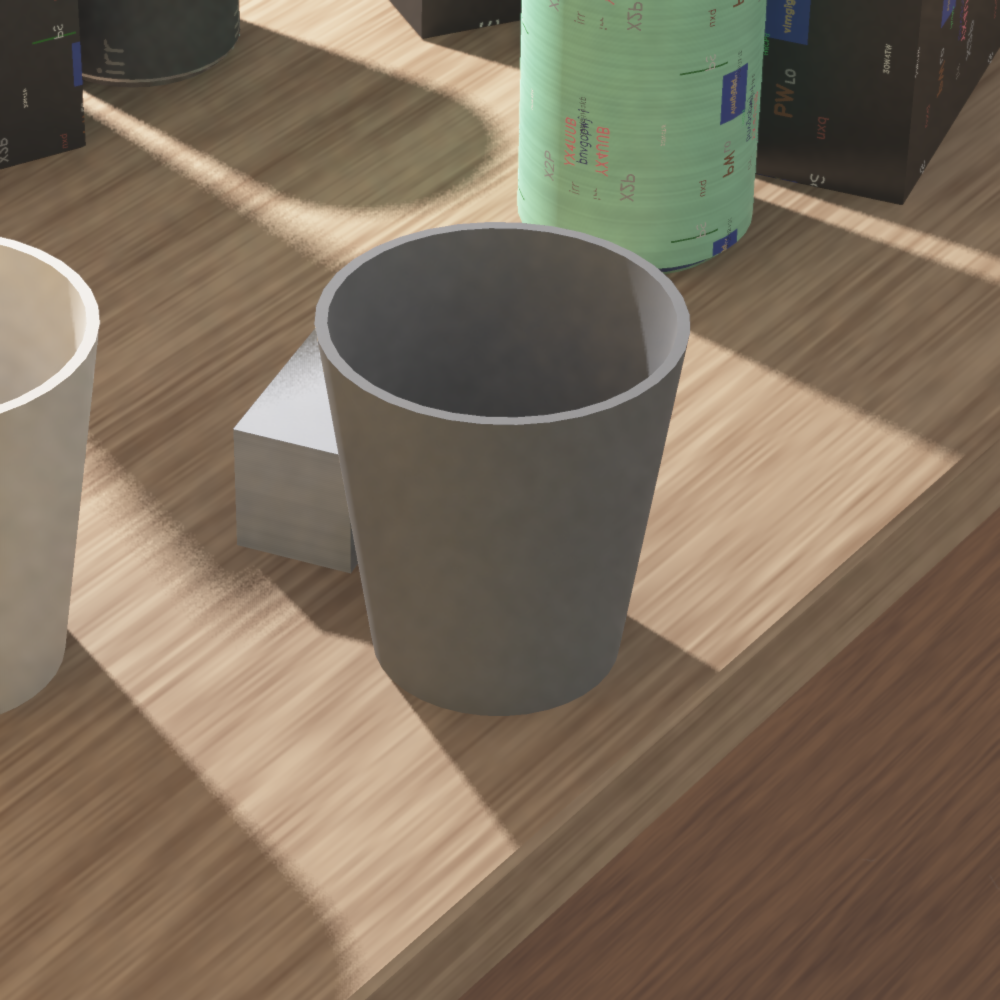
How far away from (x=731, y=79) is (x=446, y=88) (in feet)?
0.488

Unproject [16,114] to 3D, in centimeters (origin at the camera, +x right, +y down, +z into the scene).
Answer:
(-14.6, -11.7, 110.4)

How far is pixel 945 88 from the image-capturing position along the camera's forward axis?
3.678 ft

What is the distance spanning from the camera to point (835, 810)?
7.108 ft

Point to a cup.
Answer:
[499,502]

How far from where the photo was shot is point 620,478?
0.860m

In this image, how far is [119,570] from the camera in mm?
947

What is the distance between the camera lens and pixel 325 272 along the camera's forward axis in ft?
3.502

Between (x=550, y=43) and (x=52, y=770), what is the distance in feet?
0.903

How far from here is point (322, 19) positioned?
1195 mm

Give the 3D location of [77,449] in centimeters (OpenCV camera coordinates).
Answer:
(-10.1, -1.2, 86.8)

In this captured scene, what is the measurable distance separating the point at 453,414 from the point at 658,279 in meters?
0.077

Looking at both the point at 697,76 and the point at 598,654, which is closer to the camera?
the point at 598,654

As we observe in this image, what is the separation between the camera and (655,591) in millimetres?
943

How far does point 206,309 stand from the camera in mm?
1050

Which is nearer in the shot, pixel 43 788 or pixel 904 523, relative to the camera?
pixel 43 788

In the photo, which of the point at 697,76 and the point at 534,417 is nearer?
the point at 534,417

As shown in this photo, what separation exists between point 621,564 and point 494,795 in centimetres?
6.4
